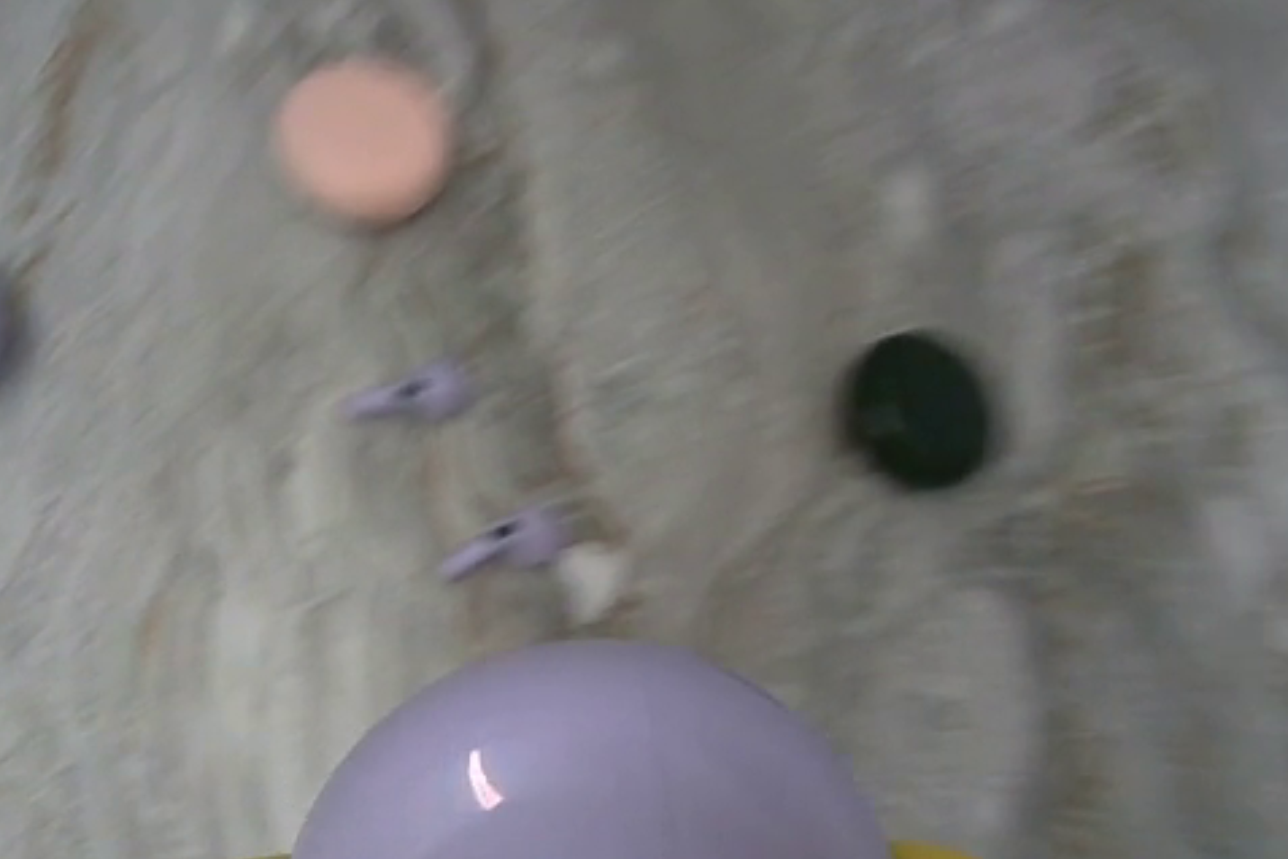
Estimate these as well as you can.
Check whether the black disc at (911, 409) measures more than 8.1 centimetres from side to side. no
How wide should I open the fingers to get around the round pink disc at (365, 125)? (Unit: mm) ~49 millimetres
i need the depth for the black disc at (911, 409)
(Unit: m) ~0.307 metres
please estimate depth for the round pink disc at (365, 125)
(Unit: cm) ~29.5 centimetres
